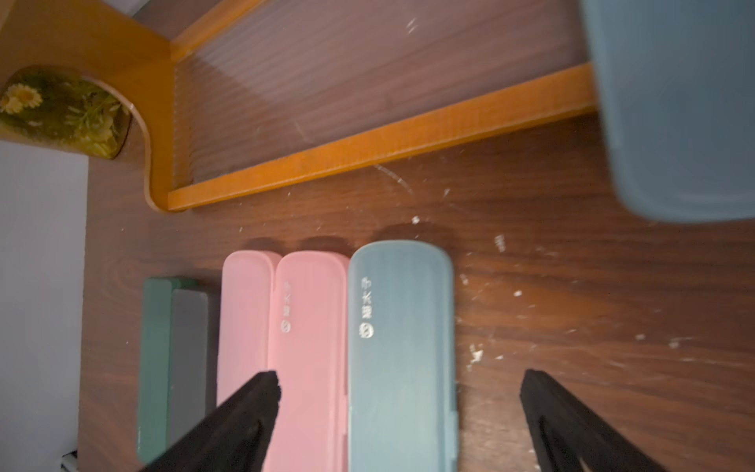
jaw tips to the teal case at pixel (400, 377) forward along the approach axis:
4.9 cm
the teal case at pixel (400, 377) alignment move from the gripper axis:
0.7 cm to the right; 5.9 cm down
